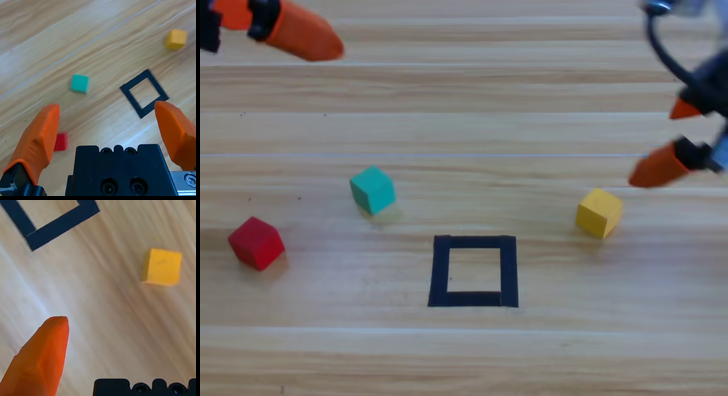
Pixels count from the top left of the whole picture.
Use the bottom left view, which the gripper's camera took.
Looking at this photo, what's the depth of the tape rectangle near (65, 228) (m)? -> 0.332 m or so.
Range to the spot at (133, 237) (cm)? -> 33.4 cm.
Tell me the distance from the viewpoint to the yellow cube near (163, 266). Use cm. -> I'd say 29.7 cm.
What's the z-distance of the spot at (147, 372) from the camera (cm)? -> 34.0 cm from the camera.
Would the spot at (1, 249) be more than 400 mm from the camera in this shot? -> No
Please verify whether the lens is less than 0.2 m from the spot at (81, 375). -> No
